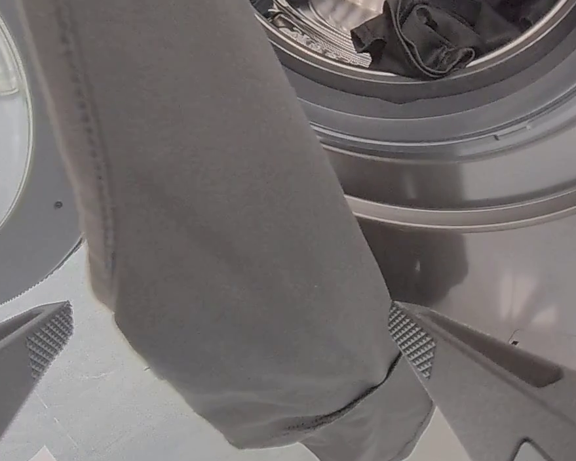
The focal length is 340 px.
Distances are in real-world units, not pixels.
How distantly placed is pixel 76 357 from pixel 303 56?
0.581 meters

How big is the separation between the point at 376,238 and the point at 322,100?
0.421ft

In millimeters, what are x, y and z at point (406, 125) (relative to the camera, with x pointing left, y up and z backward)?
(-80, 65, -216)

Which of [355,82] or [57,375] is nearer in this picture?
[355,82]

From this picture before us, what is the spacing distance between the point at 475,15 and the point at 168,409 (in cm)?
58.5

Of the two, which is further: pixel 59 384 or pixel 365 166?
pixel 59 384

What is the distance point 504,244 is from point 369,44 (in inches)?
8.30

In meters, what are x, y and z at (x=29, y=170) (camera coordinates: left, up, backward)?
(0.216, 0.039, -0.232)

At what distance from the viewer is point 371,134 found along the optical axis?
9.08 inches

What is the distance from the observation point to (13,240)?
0.817 ft

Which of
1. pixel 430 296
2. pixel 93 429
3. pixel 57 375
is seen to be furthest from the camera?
pixel 57 375

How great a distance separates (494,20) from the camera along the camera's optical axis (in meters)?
0.249

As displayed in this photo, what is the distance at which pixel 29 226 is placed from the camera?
256 mm

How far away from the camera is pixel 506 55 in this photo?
20.3cm

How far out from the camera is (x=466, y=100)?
0.667 feet

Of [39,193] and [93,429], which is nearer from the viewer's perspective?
[39,193]

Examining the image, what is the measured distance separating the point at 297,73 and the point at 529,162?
0.620 ft

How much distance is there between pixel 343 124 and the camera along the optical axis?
0.237 metres

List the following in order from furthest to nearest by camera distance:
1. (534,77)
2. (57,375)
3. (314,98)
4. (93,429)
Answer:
(57,375)
(93,429)
(314,98)
(534,77)

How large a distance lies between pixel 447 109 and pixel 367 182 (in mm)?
80

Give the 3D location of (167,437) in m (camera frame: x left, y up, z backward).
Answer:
(0.144, -0.282, -0.417)

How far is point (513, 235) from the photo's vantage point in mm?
234

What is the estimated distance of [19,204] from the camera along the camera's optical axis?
241 mm
